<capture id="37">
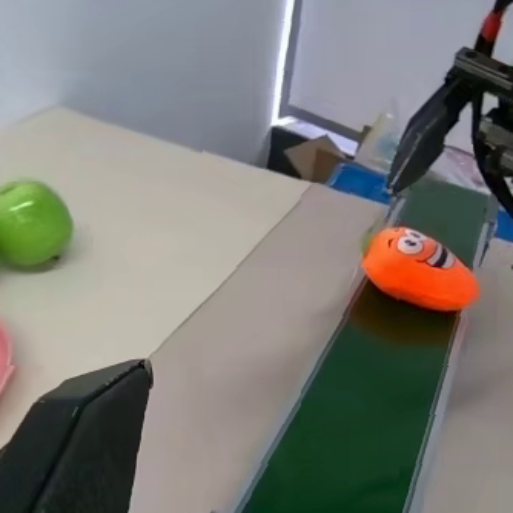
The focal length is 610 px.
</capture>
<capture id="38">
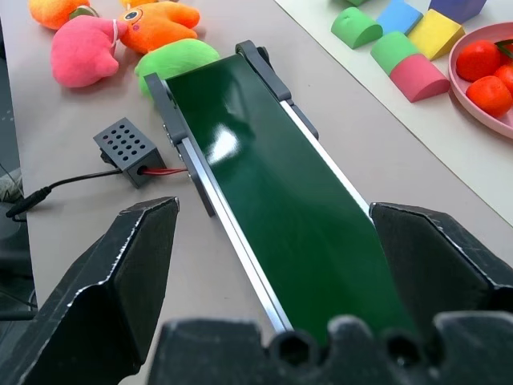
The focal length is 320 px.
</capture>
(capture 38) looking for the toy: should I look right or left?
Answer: left
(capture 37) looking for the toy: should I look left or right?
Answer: right
